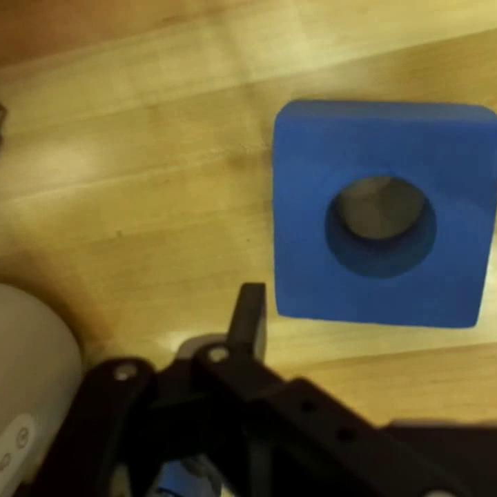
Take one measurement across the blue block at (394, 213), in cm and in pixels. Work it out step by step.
Actual span ≈ 7.6 cm
Edges: (273, 207), (495, 218)
Span in the image = √((495 − 273)² + (218 − 207)²) = 222 px
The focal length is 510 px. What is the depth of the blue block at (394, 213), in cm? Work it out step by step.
Distance = focal length × actual span / span in the image = 510 × 7.6 / 222 = 17.5 cm
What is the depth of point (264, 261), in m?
0.23
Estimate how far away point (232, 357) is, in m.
0.11
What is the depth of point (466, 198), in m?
0.17
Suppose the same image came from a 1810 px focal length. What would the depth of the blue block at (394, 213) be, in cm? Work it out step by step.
Distance = focal length × actual span / span in the image = 1810 × 7.6 / 222 = 62.0 cm
